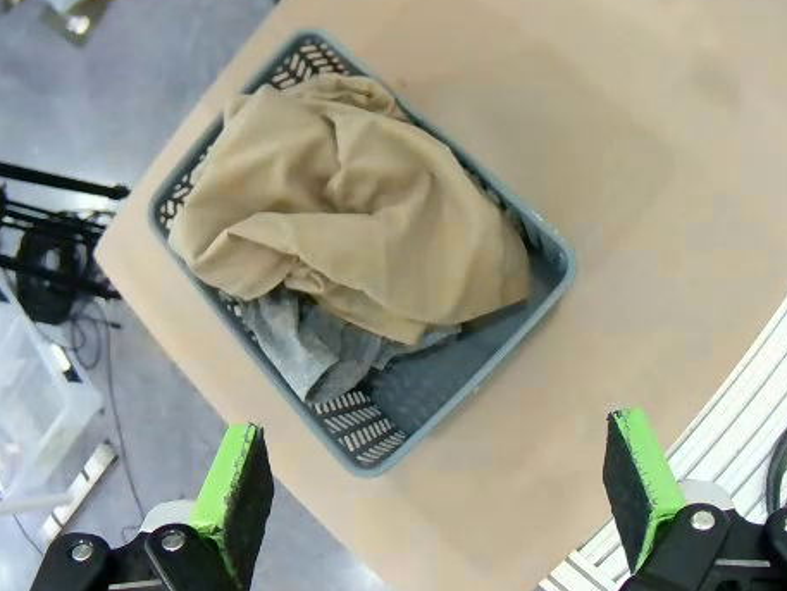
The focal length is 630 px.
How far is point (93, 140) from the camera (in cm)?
186.9
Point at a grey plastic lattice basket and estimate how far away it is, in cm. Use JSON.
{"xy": [369, 428], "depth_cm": 49.5}
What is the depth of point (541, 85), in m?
0.564
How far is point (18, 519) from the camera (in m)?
1.741
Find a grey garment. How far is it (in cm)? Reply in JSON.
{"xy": [324, 355], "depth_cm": 45.0}
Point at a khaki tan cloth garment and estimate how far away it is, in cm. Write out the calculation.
Pixel: (328, 197)
Edges: (205, 161), (523, 248)
Size in the image = sqrt((523 - 205)^2 + (248 - 161)^2) = 330 px
True size: about 23.7 cm
Depth = focal length * true size / size in the image = 630 * 23.7 / 330 = 45.2 cm
